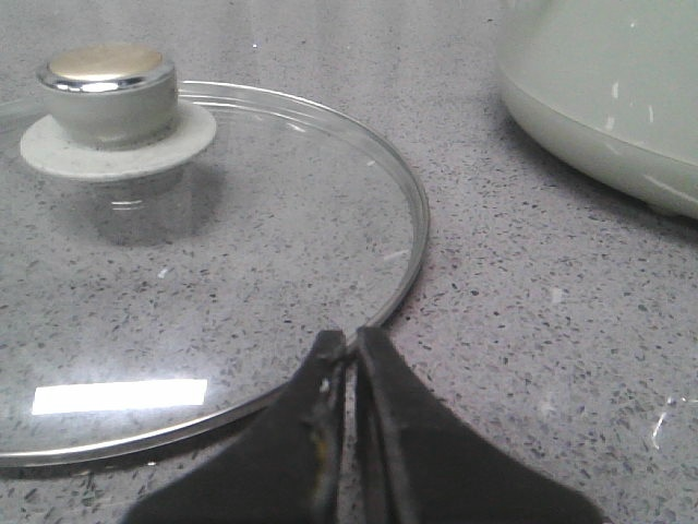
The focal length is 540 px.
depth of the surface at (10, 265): 0.200 m.
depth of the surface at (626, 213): 0.254 m.
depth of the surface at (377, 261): 0.214 m.
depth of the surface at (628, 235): 0.239 m.
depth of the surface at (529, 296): 0.203 m.
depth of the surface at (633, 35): 0.210 m.
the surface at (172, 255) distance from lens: 0.210 m.
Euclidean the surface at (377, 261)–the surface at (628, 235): 0.115 m.
